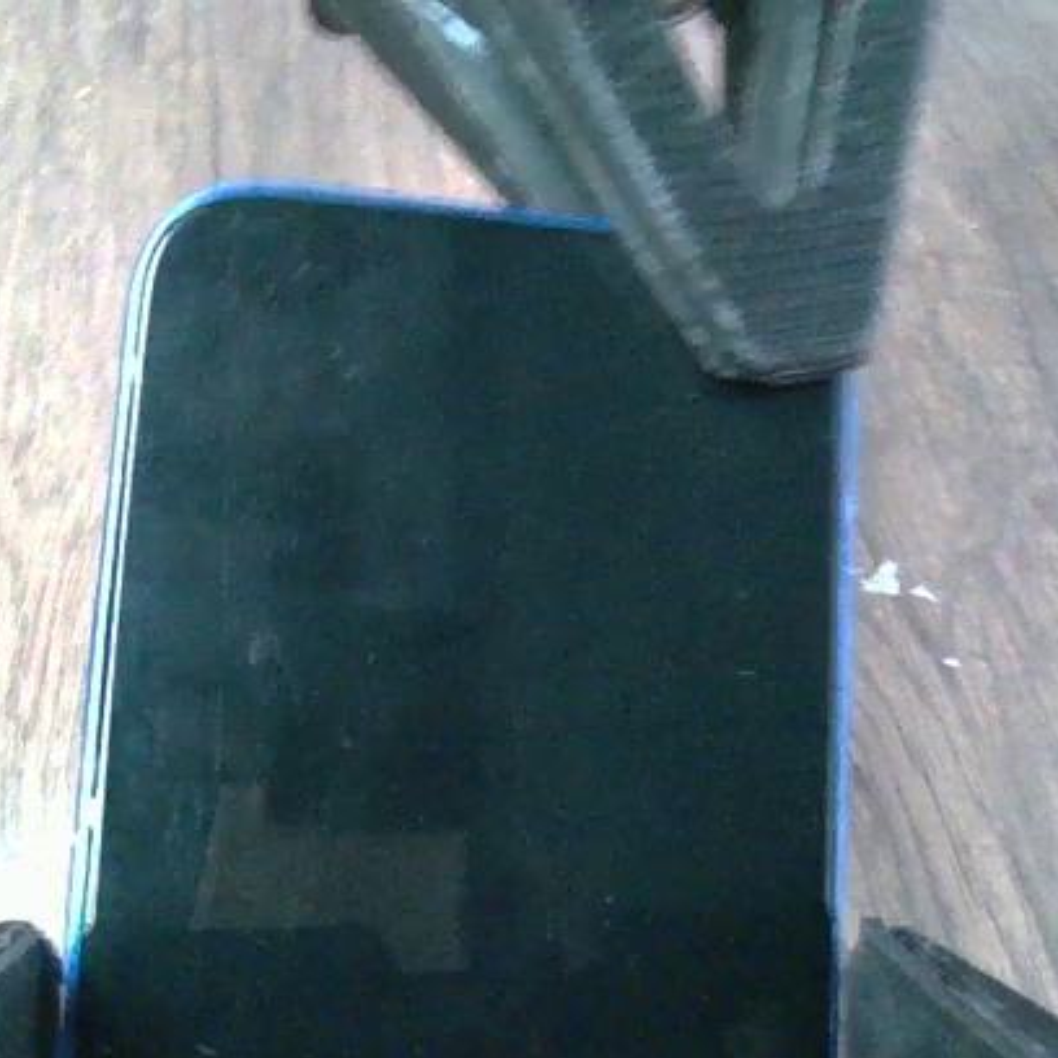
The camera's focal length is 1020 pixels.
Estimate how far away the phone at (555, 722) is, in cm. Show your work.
Actual size ≈ 7.2 cm
Edges: (88, 711), (840, 729)
Size in pixels = sqrt((840 - 88)^2 + (729 - 711)^2) = 752 px
Depth = focal length * actual size / size in pixels = 1020 * 7.2 / 752 = 9.8 cm
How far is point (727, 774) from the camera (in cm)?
9.7
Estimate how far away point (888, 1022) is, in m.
0.089
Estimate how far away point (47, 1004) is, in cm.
9.4
